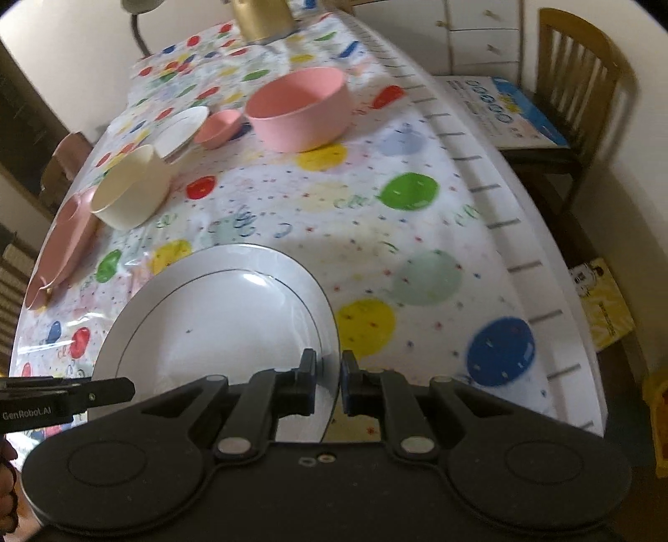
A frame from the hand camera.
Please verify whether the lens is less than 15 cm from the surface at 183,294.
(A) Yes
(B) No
B
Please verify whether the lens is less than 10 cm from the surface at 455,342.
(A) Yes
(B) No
B
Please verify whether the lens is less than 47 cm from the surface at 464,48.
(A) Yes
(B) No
B
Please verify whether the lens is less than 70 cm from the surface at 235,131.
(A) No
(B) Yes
B
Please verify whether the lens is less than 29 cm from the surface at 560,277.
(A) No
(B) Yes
B
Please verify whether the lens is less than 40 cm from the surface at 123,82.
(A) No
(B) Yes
A
